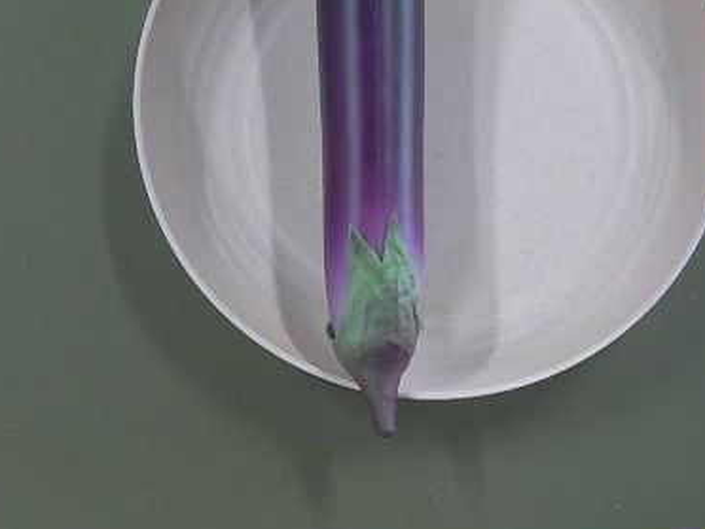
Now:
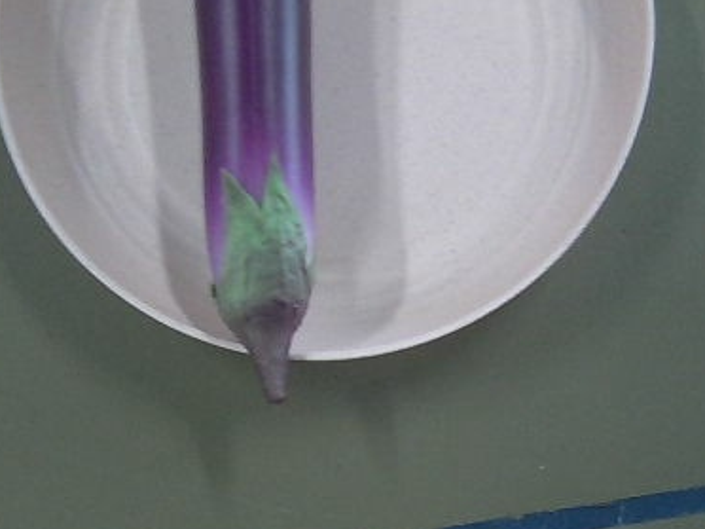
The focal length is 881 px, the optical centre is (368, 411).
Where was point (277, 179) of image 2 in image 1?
[396, 234]
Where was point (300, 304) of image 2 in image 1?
[410, 347]
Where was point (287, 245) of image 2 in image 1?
[402, 294]
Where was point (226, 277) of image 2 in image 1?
[347, 321]
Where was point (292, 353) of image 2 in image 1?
[400, 392]
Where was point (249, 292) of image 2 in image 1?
[367, 335]
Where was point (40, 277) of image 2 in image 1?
[164, 312]
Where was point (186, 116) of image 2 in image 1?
[304, 173]
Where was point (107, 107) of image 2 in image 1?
[233, 162]
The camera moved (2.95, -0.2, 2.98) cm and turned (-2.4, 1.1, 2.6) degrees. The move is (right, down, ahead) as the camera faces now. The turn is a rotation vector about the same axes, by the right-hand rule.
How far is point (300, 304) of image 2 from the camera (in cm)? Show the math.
Match in image 1: (410, 347)
Lens distortion: small
Corrected for the turn = (410, 347) rotated by (2.4, -1.1, -2.6) degrees = (389, 308)
Disparity in x = 389 - 300 = 89 px
Pixels from centre = 389 - 368 = 21 px
Depth = (focal length * move right - pixels from centre * move ahead) / disparity = (881 * 2.95 - 21 * 2.98) / 89 = (2598.95 - 62.58) / 89 = 2536.37 / 89 = 28.5 cm
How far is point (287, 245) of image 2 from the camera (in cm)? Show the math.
Match in image 1: (402, 294)
Lens distortion: small
Corrected for the turn = (402, 294) rotated by (2.4, -1.1, -2.6) degrees = (379, 255)
Disparity in x = 379 - 287 = 92 px
Pixels from centre = 379 - 368 = 11 px
Depth = (focal length * move right - pixels from centre * move ahead) / disparity = (881 * 2.95 - 11 * 2.98) / 92 = (2598.95 - 32.78) / 92 = 2566.17 / 92 = 27.9 cm
